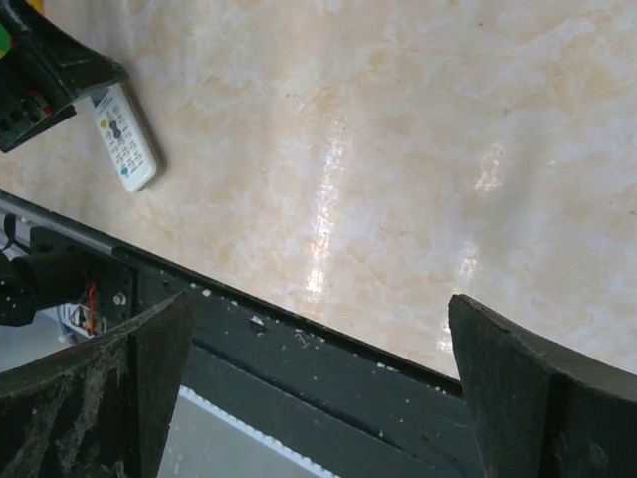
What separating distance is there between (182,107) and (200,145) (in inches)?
1.62

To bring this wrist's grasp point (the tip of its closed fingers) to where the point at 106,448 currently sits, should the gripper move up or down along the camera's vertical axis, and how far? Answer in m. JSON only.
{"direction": "down", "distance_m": 0.022}

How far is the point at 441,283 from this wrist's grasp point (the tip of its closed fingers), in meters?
0.18

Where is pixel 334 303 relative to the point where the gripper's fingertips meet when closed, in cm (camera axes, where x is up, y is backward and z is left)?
(-3.1, -20.0, -1.3)

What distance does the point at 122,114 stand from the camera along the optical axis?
16.22 inches

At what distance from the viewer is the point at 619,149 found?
0.778ft

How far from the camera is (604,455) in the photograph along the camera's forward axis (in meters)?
0.06

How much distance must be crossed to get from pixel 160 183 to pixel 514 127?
32.6cm

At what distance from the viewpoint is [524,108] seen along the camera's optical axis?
25.9 cm

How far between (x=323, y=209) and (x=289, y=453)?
227mm

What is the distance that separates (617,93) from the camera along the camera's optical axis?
0.767 feet

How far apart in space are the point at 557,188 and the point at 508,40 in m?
0.10

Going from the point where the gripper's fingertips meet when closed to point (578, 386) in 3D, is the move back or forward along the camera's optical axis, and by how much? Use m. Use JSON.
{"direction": "back", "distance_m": 0.077}

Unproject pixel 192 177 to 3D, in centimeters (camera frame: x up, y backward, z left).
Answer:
(5.7, -40.9, 11.8)

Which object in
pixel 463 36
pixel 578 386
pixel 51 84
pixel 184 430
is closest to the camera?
pixel 578 386

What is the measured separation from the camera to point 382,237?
31.9 cm

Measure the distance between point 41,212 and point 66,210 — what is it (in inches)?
2.04

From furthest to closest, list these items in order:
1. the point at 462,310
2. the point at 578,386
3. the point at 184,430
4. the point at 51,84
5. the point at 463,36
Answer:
the point at 184,430 > the point at 51,84 > the point at 463,36 > the point at 462,310 > the point at 578,386

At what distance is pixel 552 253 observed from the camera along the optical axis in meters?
0.26

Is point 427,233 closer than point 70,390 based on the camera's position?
No

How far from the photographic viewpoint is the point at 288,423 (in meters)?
0.38

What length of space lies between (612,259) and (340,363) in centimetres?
20.8

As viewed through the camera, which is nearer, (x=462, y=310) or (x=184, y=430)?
(x=462, y=310)

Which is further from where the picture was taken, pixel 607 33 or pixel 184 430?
pixel 184 430

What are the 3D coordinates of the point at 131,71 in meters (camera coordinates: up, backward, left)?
(0.166, -0.429, 0.184)

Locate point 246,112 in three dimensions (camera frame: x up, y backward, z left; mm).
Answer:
(107, -366, 61)

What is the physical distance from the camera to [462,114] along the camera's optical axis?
0.28m
